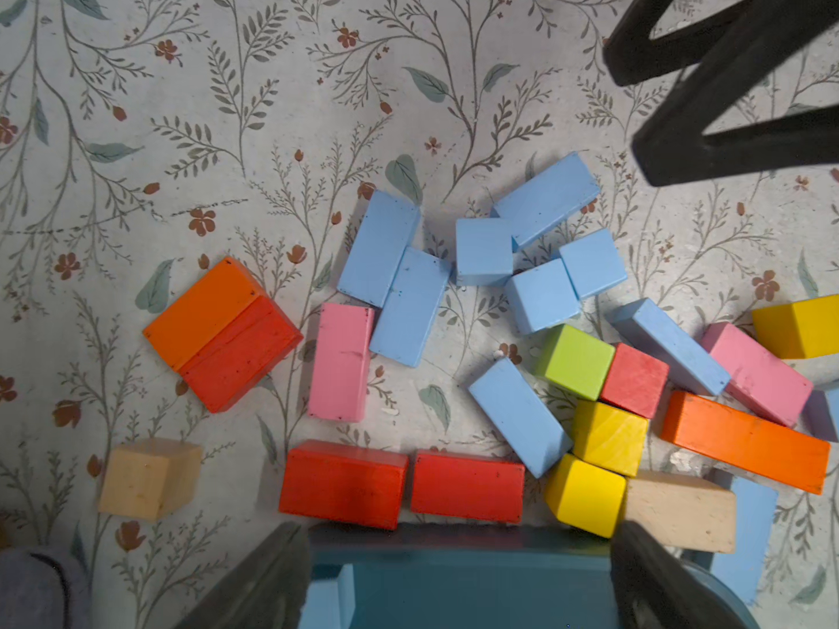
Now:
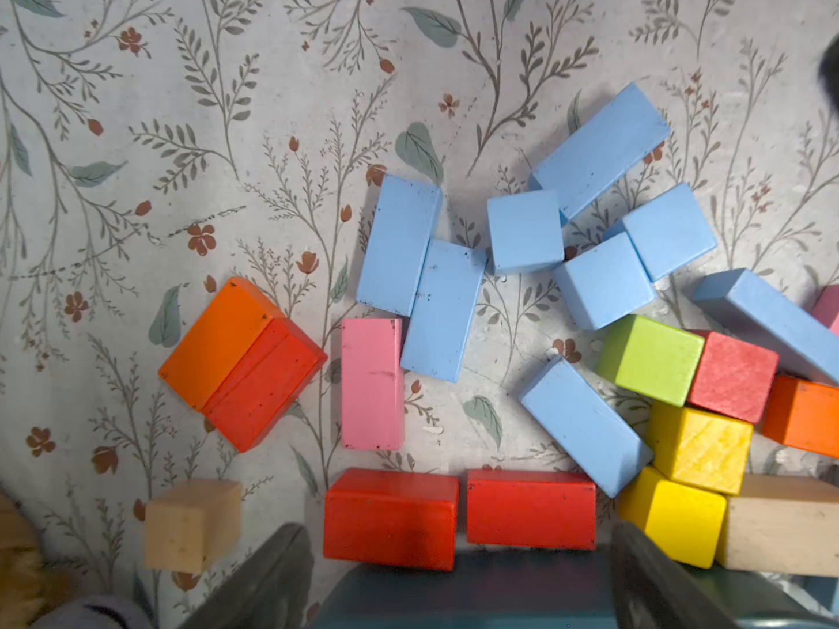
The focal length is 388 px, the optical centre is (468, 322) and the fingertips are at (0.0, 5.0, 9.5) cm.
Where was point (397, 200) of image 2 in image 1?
[383, 212]
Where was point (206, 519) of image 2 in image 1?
[169, 470]
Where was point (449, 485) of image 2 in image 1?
[399, 459]
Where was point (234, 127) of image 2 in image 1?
[248, 133]
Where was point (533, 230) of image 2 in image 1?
[490, 248]
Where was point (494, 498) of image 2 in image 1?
[437, 473]
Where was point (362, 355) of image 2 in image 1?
[336, 335]
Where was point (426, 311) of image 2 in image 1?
[396, 305]
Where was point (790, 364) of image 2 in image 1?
[681, 379]
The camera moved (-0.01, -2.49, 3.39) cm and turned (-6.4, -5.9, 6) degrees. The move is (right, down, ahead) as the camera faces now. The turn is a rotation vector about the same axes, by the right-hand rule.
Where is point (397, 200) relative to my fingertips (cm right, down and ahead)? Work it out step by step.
Match in image 1: (383, 212)
Lens distortion: small
With the camera's turn undone = (383, 212) rotated by (6.4, 5.9, -6) degrees = (408, 174)
Disparity in y = 174 − 200 = -26 px
Pixels from centre = 174 − 322 = -148 px
Depth = (focal length × move down − pixels from centre × move ahead) / disparity = (388 × (-2.49) − (-148) × 3.39) / (-26) = (-966.12 − (-501.72)) / (-26) = -464.4 / (-26) = 17.9 cm
Right of the camera ≈ -3.2 cm
Down from the camera ≈ -5.3 cm
Offset = (right, down, depth) − fingertips = (-3.2, -5.3, 17.9) − (0.0, 5.0, 9.5) = (-3.2, -10.3, 8.4) cm
Between the fingers? no
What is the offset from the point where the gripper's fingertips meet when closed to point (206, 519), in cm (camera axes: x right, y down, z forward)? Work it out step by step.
Match in image 1: (169, 470)
Lens distortion: small
With the camera's turn undone = (169, 470) rotated by (6.4, 5.9, -6) degrees = (250, 439)
Disparity in y = 439 − 519 = -80 px
Pixels from centre = 439 − 322 = 117 px
Depth = (focal length × move down − pixels from centre × move ahead) / disparity = (388 × (-2.49) − 117 × 3.39) / (-80) = (-966.12 − 396.63) / (-80) = -1362.75 / (-80) = 17.0 cm
Right of the camera ≈ -11.5 cm
Down from the camera ≈ 8.1 cm
Offset = (right, down, depth) − fingertips = (-11.5, 8.1, 17.0) − (0.0, 5.0, 9.5) = (-11.5, 3.1, 7.5) cm
Between the fingers? no
